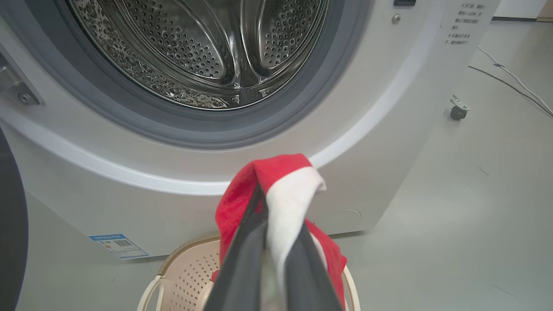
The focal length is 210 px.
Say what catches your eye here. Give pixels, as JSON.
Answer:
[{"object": "washing machine door", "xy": [10, 224]}]

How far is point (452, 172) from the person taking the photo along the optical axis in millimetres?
633

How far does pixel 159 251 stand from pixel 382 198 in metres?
0.451

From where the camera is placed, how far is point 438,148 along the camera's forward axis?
0.713 meters

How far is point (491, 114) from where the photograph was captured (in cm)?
85.8

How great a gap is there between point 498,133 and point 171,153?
1.114m

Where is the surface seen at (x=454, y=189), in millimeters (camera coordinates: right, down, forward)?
(514, 98, 584)

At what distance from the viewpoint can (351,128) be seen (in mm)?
276

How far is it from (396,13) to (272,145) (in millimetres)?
199

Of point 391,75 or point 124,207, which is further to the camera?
point 124,207

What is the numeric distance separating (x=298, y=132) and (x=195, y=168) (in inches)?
6.19

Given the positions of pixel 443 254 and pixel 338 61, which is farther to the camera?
pixel 443 254

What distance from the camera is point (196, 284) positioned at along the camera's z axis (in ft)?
1.294

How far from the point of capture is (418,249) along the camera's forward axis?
1.525ft

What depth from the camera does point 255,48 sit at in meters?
0.507

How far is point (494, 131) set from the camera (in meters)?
0.776

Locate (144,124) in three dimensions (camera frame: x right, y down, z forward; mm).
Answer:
(-154, -37, 247)

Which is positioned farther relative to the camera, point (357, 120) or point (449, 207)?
point (449, 207)
